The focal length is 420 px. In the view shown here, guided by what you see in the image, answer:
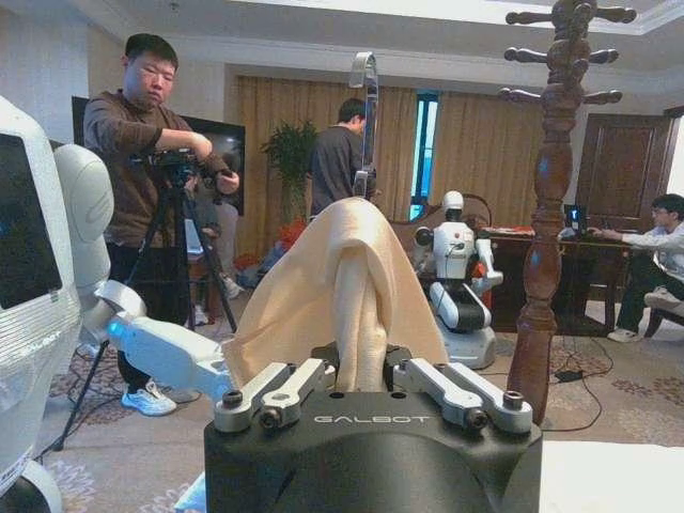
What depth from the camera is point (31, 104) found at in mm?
3558

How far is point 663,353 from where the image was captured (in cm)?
318.0

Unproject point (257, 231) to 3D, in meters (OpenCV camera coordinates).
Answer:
(-0.961, -0.340, 5.028)

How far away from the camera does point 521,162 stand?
16.530 ft

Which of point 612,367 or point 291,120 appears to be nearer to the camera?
point 612,367

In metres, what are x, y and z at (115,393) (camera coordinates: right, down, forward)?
(-1.109, 0.674, 2.080)

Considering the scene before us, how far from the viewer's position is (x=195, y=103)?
14.052 ft

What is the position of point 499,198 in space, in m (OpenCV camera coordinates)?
(1.998, -0.755, 5.116)

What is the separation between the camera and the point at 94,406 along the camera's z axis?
196.4 centimetres

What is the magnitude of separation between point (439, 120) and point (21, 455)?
5.174m

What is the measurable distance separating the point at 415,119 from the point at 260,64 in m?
1.853

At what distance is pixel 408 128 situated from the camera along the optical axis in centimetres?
490.4

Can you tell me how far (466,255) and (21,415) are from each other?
272.0cm

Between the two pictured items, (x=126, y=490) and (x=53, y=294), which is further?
(x=126, y=490)

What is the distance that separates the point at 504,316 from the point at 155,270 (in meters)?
2.706

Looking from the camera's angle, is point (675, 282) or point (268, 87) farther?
point (268, 87)

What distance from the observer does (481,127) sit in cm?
497.8

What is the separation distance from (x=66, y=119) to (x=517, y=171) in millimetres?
4777

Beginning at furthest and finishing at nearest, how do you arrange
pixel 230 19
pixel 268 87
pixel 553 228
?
pixel 268 87, pixel 230 19, pixel 553 228

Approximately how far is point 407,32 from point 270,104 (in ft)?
5.848

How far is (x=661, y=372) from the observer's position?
110.99 inches

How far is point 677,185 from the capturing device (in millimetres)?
4345

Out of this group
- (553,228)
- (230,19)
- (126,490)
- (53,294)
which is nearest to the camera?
(53,294)
